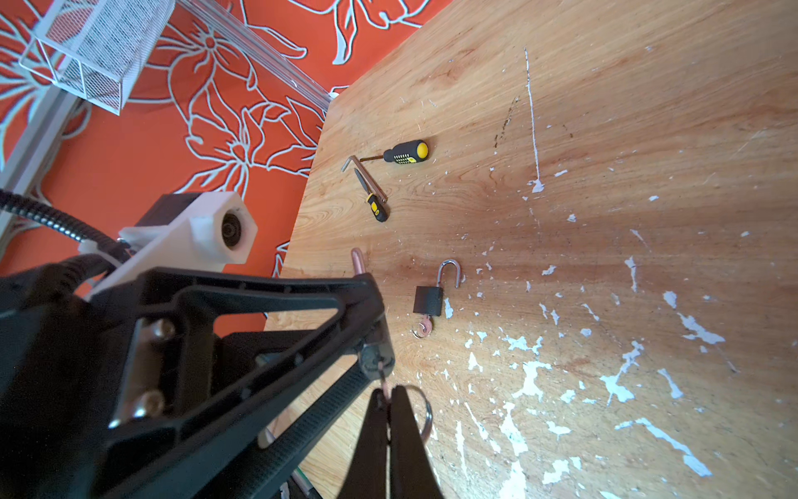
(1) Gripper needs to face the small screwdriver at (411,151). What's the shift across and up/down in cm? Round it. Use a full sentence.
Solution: Relative to where the gripper currently aims, the small screwdriver at (411,151) lies 3cm to the right and 2cm up.
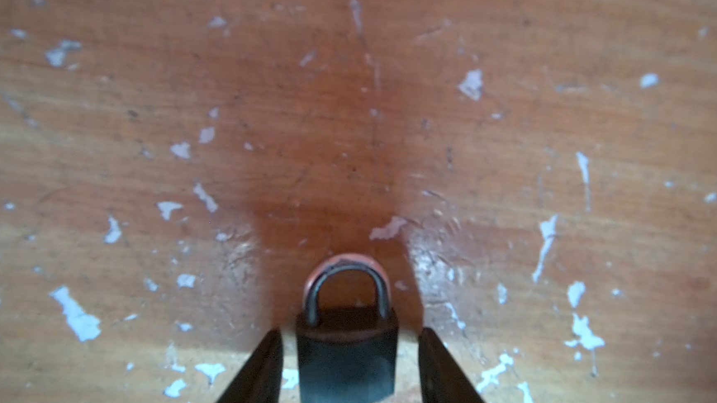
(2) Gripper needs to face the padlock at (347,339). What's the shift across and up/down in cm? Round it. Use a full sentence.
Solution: Relative to where the gripper currently aims, the padlock at (347,339) lies 0cm to the right and 1cm up.
